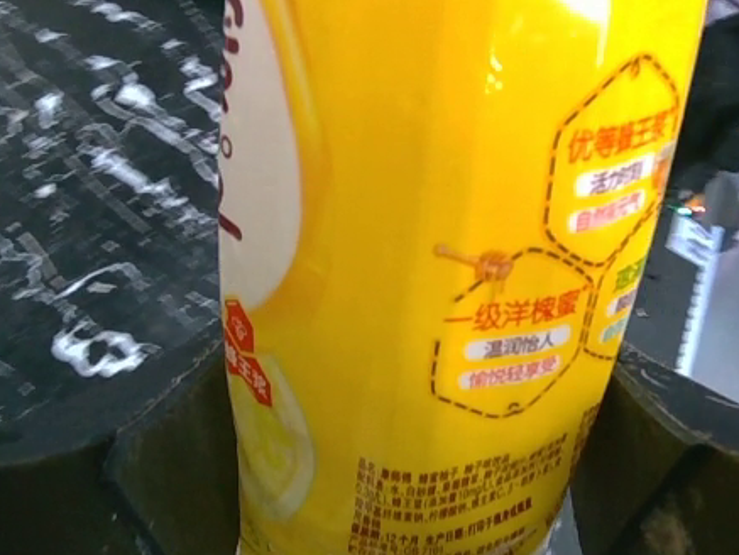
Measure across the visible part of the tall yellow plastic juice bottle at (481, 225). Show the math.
Physical size ~ 5.3 cm
Opposite edges: (221, 218), (652, 230)
Apparent size = sqrt((652 - 221)**2 + (230 - 218)**2) = 431 px
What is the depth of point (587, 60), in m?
0.064
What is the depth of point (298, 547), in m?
0.097
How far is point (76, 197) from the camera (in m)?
0.375
